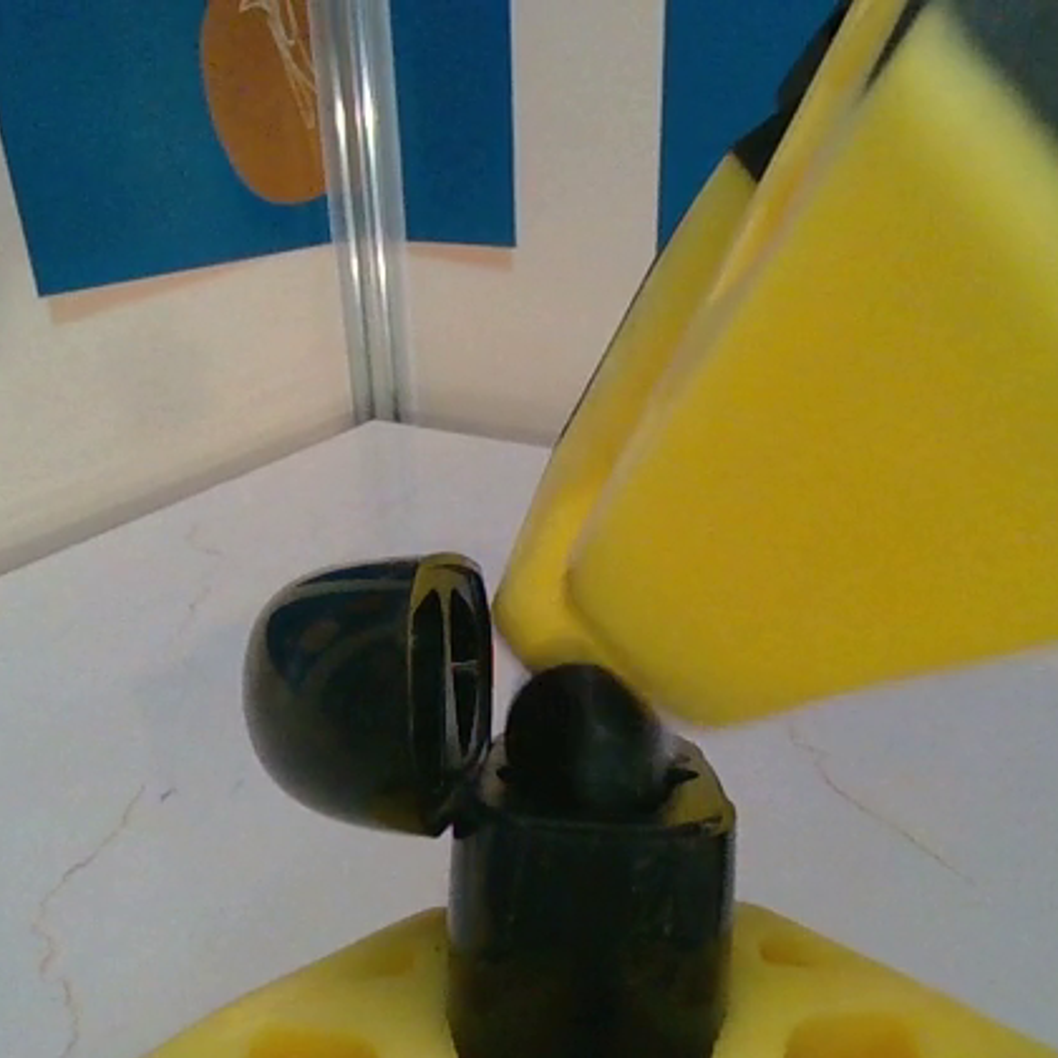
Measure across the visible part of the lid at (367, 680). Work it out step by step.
Physical size ≈ 1.9 cm
Opposite edges: (367, 563), (367, 824)
Size in pixels = 824 - 563 = 261 px
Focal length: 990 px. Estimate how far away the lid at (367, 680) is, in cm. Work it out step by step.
Depth = focal length × physical size / size in pixels = 990 × 1.9 / 261 = 7.2 cm
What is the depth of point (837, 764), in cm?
37.1
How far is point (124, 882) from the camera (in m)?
0.32
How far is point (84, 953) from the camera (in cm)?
28.9
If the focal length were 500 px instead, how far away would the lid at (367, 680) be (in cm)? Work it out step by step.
Depth = focal length × physical size / size in pixels = 500 × 1.9 / 261 = 3.6 cm
